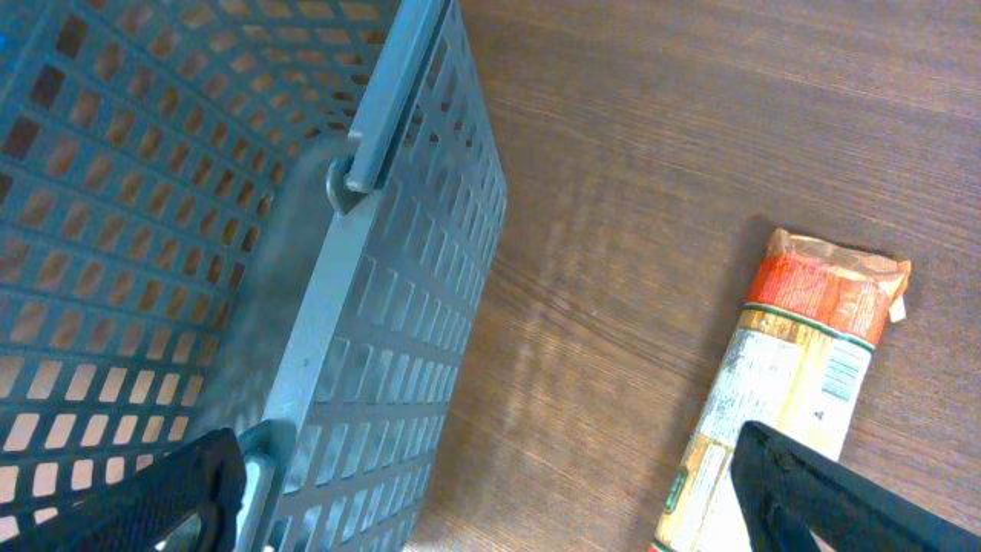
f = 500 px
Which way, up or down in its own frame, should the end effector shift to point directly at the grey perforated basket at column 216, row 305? Down.
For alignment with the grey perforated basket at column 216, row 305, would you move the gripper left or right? Left.
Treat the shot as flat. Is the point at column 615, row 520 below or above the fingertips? Below.
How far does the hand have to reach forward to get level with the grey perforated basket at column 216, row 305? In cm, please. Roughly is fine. ~32 cm.
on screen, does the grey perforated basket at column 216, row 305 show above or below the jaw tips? Above.
